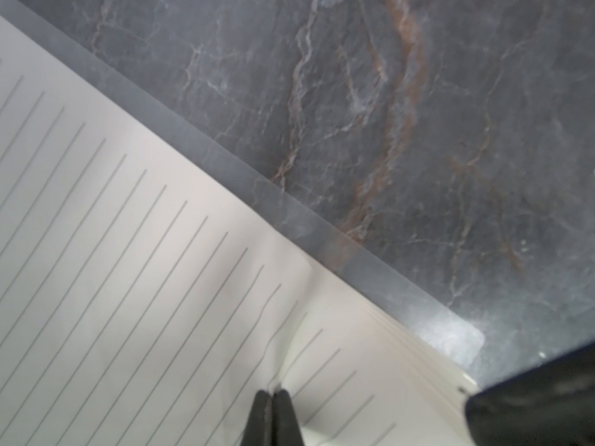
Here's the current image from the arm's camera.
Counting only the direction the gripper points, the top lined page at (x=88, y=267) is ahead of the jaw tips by 2.0 centimeters.
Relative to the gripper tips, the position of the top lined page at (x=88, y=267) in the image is higher.
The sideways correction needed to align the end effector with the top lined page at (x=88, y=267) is 6.3 centimeters left.
